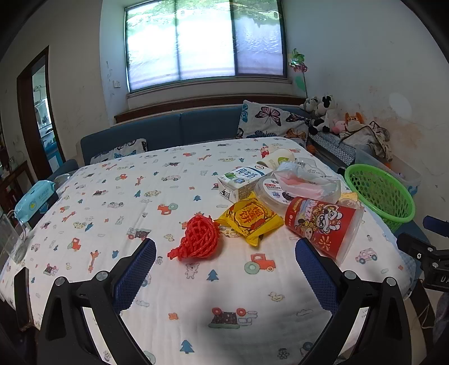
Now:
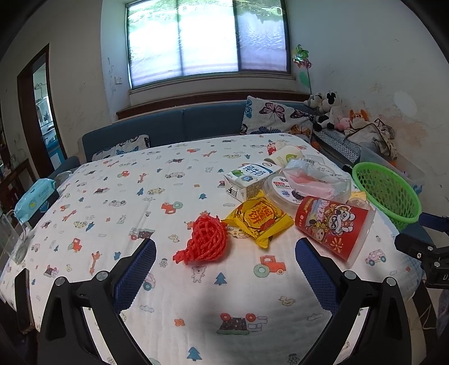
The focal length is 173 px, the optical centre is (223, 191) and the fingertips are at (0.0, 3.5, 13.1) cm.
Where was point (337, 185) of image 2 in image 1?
[327, 186]
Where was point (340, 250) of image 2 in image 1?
[328, 248]
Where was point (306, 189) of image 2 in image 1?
[296, 191]
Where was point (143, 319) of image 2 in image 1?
[139, 313]
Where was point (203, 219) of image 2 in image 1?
[196, 218]
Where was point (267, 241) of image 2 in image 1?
[257, 239]
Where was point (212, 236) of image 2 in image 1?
[204, 234]
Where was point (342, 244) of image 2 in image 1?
[330, 242]
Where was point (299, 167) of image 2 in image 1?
[289, 169]
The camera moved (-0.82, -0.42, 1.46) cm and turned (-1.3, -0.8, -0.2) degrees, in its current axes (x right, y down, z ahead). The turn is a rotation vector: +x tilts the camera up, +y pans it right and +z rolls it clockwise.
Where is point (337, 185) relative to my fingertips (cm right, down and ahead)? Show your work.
Match in image 1: (327, 186)
Lens distortion: too large to triangulate
Estimated depth ≈ 25.1 cm
Right of the camera ≈ 19.5 cm
Down from the camera ≈ -0.9 cm
From the fingertips = (right, down, depth) - fingertips = (19.5, -0.9, 25.1) - (0.0, 3.5, 13.1) = (19.5, -4.4, 12.0) cm
Between the fingers? no
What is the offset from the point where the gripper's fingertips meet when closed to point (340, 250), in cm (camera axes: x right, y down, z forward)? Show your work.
Match in image 1: (328, 248)
Lens distortion: too large to triangulate
Estimated depth ≈ 17.9 cm
Right of the camera ≈ 15.3 cm
Down from the camera ≈ 7.8 cm
From the fingertips = (right, down, depth) - fingertips = (15.3, 7.8, 17.9) - (0.0, 3.5, 13.1) = (15.3, 4.3, 4.8) cm
Between the fingers? no
